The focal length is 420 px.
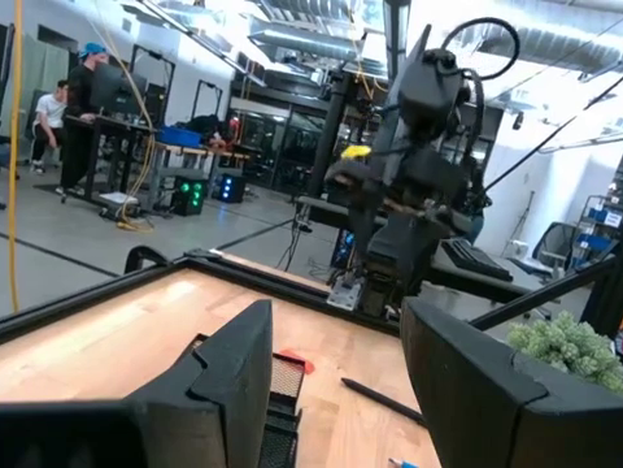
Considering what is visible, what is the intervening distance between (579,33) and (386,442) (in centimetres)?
456.6

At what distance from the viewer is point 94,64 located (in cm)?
382.7

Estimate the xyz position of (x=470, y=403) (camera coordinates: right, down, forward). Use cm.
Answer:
(2.7, 2.9, 7.3)

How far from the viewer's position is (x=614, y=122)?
14.282 feet

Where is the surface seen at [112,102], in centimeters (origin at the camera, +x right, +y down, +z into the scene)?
(-187.3, -123.6, 387.2)

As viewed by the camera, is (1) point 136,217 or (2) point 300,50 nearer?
(1) point 136,217

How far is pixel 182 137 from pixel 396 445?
14.893 ft

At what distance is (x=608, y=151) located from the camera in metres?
4.384

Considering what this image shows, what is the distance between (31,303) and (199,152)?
289.9 centimetres

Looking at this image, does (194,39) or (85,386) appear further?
(194,39)

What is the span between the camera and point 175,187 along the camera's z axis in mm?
4697

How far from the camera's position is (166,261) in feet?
2.432

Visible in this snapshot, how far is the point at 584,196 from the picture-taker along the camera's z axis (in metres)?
4.425

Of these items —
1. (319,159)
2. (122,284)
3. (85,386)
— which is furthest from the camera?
(319,159)

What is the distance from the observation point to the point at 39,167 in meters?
4.507

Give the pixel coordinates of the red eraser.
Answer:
[309, 367]

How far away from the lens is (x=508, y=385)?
64mm

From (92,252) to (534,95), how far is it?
452.8cm
